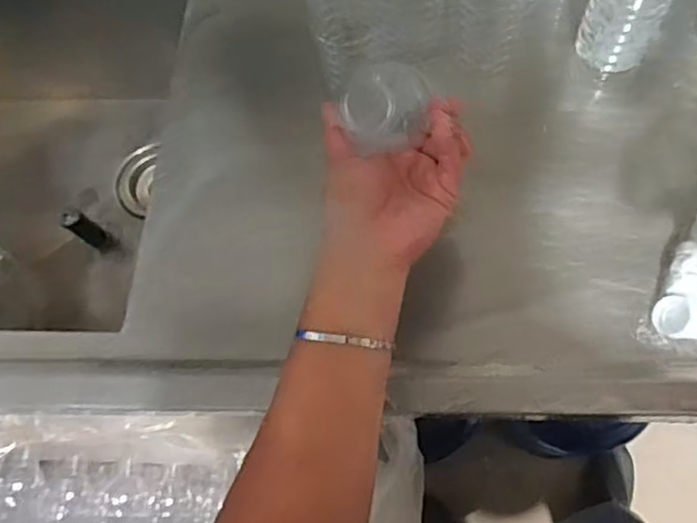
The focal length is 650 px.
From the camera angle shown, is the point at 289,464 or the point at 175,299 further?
the point at 175,299

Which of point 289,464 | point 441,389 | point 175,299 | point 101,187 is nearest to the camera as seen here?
point 289,464

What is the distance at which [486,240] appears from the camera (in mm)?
609

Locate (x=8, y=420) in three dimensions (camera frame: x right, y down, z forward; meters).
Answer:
(-0.322, 0.150, 0.689)

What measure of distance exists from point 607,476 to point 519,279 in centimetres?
78.8

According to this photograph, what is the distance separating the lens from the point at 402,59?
560 millimetres

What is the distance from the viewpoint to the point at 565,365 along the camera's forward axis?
1.614 feet

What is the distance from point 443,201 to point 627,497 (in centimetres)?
104.3

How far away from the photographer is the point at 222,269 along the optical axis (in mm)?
596

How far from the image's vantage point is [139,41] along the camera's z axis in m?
1.401

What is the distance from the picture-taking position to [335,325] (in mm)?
385

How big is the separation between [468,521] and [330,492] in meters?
1.021

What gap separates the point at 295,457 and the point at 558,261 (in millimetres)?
325

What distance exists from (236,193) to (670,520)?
1133mm

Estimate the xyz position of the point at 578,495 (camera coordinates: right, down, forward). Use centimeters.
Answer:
(43.9, 43.9, 122.1)

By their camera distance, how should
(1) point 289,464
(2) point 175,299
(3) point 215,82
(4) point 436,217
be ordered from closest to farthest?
(1) point 289,464, (4) point 436,217, (2) point 175,299, (3) point 215,82

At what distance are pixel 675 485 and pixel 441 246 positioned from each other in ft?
3.160

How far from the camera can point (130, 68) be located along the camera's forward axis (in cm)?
139.5

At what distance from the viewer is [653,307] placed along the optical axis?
486mm

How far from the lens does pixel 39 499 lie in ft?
2.624

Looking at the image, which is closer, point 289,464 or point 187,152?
point 289,464

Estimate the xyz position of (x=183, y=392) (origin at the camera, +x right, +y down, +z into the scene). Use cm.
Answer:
(-12.5, 10.0, 53.7)

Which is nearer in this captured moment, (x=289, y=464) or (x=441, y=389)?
(x=289, y=464)
